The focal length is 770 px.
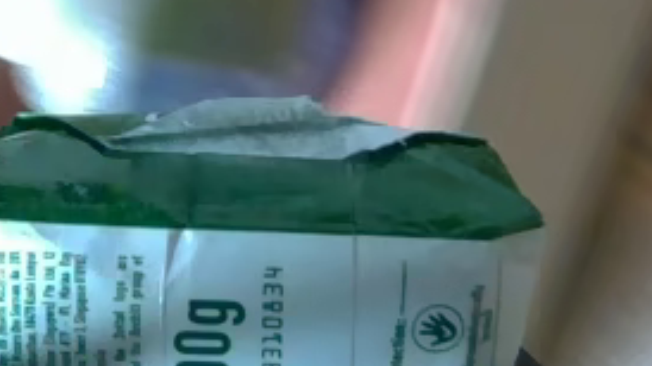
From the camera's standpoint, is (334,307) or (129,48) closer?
(334,307)

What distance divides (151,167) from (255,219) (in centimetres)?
1.2

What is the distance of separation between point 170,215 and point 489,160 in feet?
0.10

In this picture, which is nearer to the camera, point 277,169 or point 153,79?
point 277,169

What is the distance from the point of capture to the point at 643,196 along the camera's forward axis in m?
0.21

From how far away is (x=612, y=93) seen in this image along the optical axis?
0.662 ft

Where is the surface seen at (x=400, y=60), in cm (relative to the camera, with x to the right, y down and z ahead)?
(2.4, -4.0, 25.2)

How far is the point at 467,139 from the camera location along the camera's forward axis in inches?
3.19

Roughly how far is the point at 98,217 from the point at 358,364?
26mm

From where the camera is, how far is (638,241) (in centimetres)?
21.2

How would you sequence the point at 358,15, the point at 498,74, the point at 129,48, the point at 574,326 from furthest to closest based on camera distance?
the point at 358,15 > the point at 574,326 > the point at 129,48 > the point at 498,74

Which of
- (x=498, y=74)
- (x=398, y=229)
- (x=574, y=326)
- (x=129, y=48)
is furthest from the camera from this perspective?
(x=574, y=326)

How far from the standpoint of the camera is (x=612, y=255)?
216 millimetres

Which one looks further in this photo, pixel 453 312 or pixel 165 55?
pixel 165 55

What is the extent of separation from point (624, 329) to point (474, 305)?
0.16 m

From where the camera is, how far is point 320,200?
7.0cm

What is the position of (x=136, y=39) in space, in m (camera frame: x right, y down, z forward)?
(-0.050, -0.038, 0.196)

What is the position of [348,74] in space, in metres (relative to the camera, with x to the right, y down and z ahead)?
(0.007, -0.037, 0.264)

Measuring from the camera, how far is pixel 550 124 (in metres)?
0.18

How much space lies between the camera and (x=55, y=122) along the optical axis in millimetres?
77

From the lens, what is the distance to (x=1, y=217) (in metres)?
0.07
